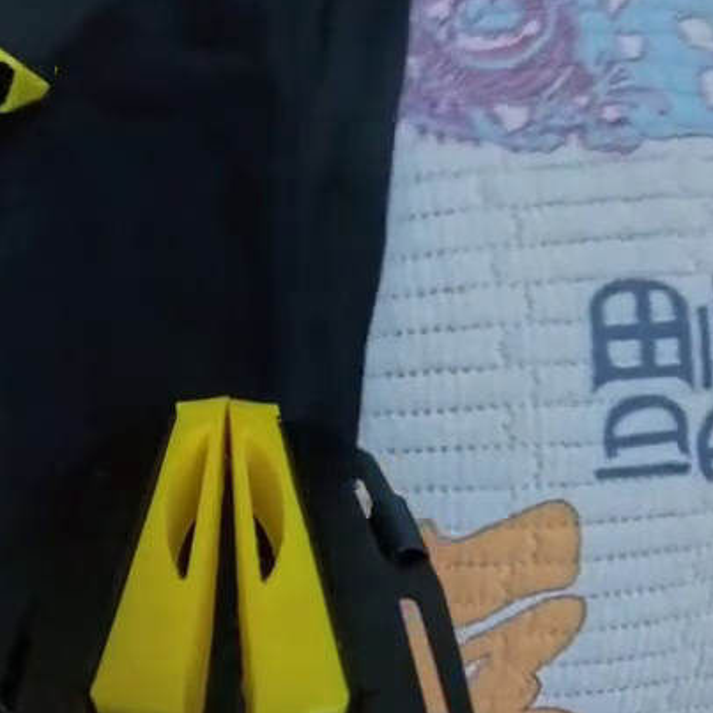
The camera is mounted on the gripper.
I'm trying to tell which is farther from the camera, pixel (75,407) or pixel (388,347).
For pixel (75,407) versus pixel (388,347), the deeper object is pixel (75,407).
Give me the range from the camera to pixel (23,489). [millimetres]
The z-distance from the camera to pixel (23,489) is 182 millimetres.
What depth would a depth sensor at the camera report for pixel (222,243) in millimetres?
Pixel (222,243) sits 165 millimetres from the camera.
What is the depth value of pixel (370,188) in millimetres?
The estimated depth of pixel (370,188) from the camera is 155 millimetres.
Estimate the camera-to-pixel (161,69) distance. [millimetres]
Measured from the camera, pixel (161,69) is 172 millimetres away.
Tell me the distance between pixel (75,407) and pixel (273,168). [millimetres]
The 3D distance between pixel (75,407) and pixel (273,168) comes to 121 millimetres.
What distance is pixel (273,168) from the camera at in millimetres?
The range from the camera to pixel (273,168) is 162 millimetres.
